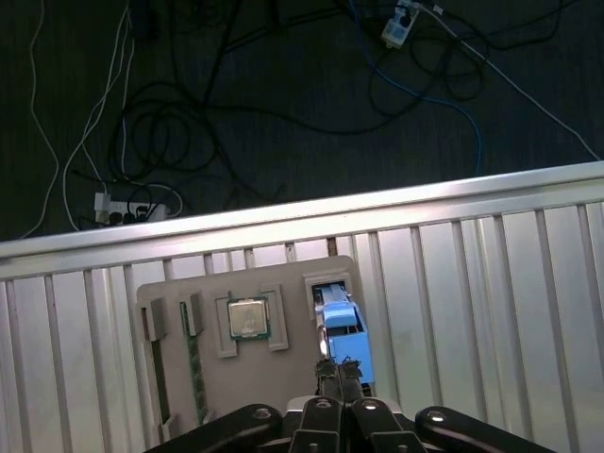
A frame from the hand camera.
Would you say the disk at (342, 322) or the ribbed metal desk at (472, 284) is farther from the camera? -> The ribbed metal desk, by depth.
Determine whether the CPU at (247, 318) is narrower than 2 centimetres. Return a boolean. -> False
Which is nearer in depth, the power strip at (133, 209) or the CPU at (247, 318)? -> the CPU
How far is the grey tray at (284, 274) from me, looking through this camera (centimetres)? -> Its depth is about 34.6 centimetres.
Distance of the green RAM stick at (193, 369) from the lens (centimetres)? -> Approximately 32.6 centimetres.
